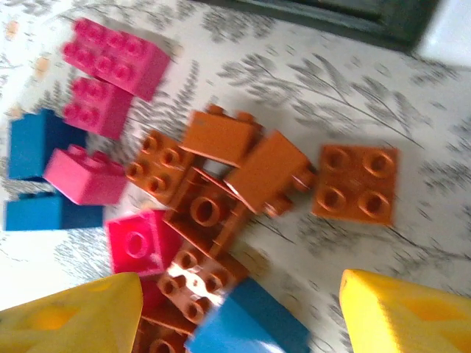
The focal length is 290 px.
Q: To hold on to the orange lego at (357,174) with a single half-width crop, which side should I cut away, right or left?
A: left
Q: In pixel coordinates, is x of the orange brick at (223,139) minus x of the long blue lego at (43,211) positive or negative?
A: positive
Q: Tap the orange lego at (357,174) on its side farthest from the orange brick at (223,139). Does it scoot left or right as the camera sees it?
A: left
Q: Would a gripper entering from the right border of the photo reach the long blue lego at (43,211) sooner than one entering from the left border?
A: no
